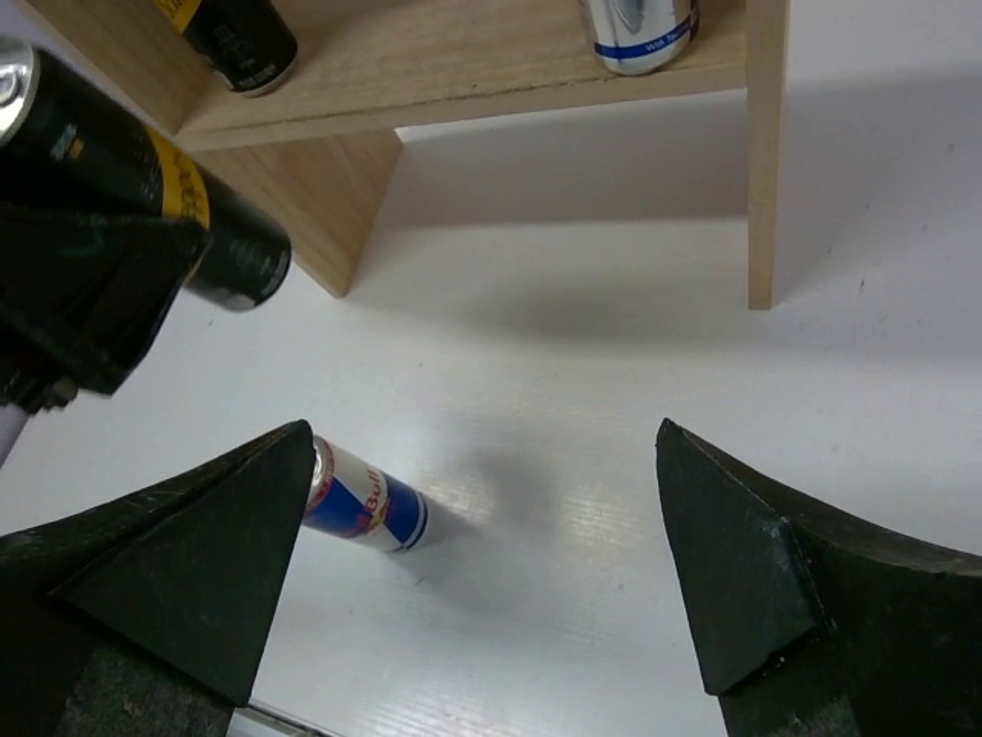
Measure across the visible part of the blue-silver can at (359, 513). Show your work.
Real size ≈ 4.7 cm
Opposite edges: (351, 539), (374, 469)
Apparent size = √((374 − 351)² + (539 − 469)²) = 74 px
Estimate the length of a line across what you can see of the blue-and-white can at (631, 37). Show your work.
Real size ≈ 4.4 cm
Opposite edges: (594, 37), (692, 37)
Apparent size = 692 − 594 = 98 px
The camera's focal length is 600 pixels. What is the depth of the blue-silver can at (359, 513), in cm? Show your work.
Distance from the camera = focal length × real size ÷ apparent size = 600 × 4.7 ÷ 74 = 38.1 cm
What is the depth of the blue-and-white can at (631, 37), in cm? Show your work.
Distance from the camera = focal length × real size ÷ apparent size = 600 × 4.4 ÷ 98 = 26.9 cm
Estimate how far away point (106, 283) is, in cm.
22.2
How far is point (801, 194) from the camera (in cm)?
46.3
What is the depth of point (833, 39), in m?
0.517
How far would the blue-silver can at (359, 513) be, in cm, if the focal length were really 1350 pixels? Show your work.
Distance from the camera = focal length × real size ÷ apparent size = 1350 × 4.7 ÷ 74 = 85.7 cm
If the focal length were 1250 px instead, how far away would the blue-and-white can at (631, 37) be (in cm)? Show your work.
Distance from the camera = focal length × real size ÷ apparent size = 1250 × 4.4 ÷ 98 = 56.1 cm
